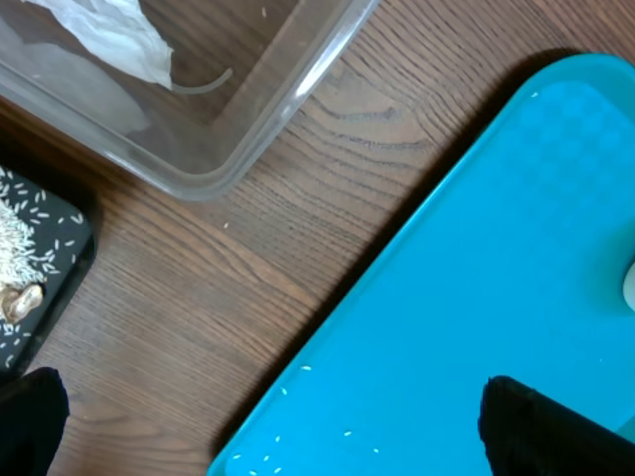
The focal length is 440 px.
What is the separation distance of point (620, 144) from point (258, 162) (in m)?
0.225

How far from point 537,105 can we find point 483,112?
0.031 meters

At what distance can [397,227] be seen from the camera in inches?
11.32

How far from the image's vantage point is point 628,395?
37.9cm

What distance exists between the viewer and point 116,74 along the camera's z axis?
8.48 inches

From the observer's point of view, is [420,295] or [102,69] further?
[420,295]

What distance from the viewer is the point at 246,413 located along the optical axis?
327 millimetres

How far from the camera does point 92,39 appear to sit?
0.663 ft

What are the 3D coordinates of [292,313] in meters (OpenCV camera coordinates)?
(-0.018, 0.052, 0.299)

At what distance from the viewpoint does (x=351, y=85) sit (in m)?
0.248

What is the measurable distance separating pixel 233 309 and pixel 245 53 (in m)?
0.160

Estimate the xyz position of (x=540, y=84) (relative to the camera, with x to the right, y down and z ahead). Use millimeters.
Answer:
(126, -88, 260)

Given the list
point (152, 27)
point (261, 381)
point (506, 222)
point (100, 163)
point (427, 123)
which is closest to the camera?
point (152, 27)

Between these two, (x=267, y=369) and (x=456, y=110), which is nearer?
(x=456, y=110)

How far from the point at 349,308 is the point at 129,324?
14.7cm

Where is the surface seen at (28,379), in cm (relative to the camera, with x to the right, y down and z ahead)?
(-5.6, 2.8, 7.9)

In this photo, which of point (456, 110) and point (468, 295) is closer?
point (456, 110)

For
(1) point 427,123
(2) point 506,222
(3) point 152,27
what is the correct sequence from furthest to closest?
(2) point 506,222 → (1) point 427,123 → (3) point 152,27

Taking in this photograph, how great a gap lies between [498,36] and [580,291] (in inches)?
7.43

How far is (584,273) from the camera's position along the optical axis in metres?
0.323

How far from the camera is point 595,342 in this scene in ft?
1.148

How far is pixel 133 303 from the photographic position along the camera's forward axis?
0.905 feet
